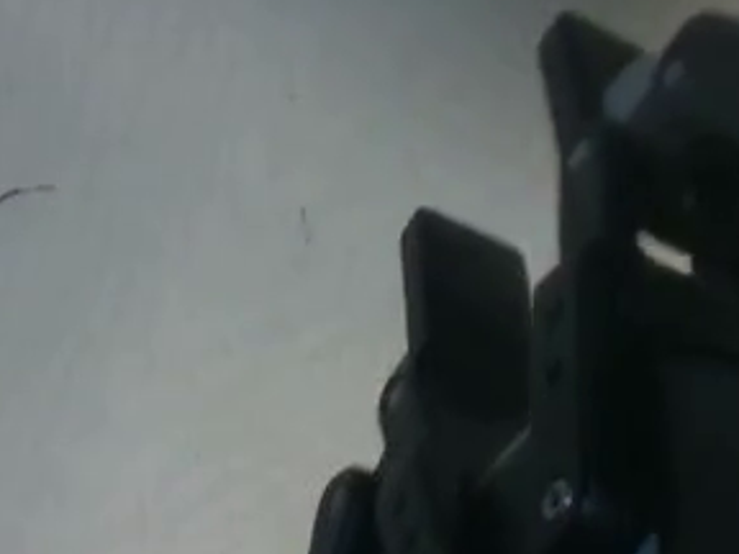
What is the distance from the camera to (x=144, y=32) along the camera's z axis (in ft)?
1.400

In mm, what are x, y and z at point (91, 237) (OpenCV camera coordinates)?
(-78, -11, 436)

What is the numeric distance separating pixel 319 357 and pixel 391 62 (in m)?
0.086

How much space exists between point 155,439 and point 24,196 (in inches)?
3.13

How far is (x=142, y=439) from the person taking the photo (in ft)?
1.478

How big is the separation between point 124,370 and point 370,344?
2.83 inches

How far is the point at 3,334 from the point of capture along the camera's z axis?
438mm

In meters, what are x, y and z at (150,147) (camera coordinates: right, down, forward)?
(-0.061, -0.036, 0.433)

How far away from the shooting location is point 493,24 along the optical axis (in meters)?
0.441

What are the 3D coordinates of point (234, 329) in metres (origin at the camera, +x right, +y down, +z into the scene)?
(-0.039, 0.015, 0.448)

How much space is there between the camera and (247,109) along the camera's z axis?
1.428 ft

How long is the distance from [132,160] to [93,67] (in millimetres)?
27

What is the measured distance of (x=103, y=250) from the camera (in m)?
0.437

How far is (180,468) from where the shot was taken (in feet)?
1.490

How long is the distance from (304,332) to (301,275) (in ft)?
0.055

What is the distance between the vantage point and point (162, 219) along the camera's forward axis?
0.438 m

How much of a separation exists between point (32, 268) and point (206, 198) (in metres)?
0.052

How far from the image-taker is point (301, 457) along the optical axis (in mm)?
459
